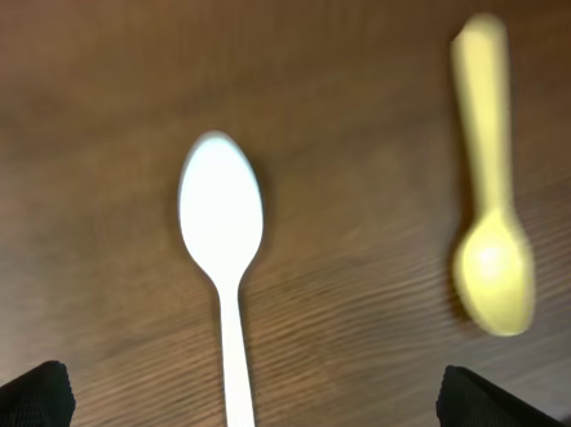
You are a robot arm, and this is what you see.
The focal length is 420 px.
Q: Question for the scene: gripper goes 230 millimeters ahead in its facing direction — is the yellow spoon near 496,258 still beyond it?
A: No
Q: how far left-right is the white spoon near 221,221 relative to the hand
(in millimeters)
A: Left 16 millimeters
Q: The yellow spoon near 496,258 left of the gripper?
A: No
Q: Distance the end effector must still advance to draw level with the white spoon near 221,221 in millimeters?
A: Around 105 millimeters
